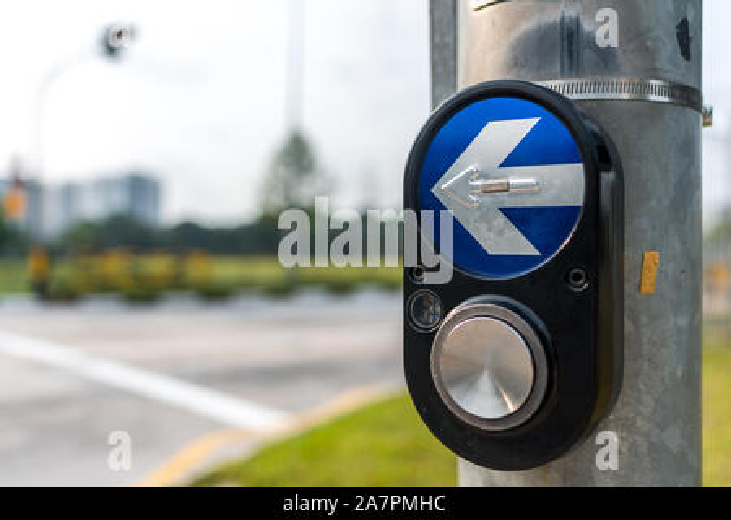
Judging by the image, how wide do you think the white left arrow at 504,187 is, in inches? 3
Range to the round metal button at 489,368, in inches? 23
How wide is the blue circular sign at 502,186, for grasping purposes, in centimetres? 10
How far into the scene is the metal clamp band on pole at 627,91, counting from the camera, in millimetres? 606
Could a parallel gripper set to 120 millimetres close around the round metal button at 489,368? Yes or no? yes
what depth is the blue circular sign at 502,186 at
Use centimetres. 59
